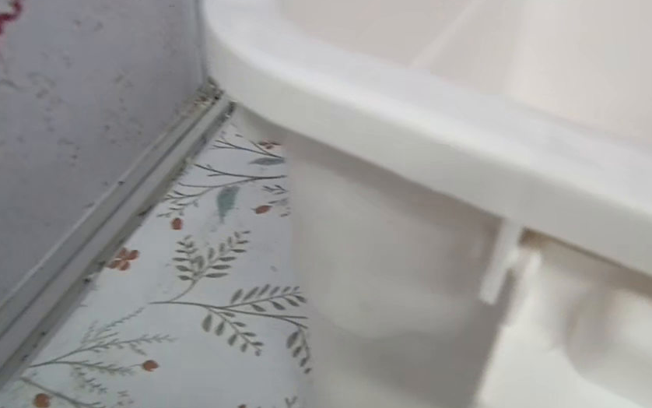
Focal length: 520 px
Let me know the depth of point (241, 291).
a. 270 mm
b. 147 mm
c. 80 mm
a.
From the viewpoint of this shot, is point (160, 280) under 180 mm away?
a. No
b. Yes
a.
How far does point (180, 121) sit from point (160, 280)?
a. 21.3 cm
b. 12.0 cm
a.
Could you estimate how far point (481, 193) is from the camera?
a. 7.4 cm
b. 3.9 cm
a.
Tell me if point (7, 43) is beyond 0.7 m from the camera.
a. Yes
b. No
b.
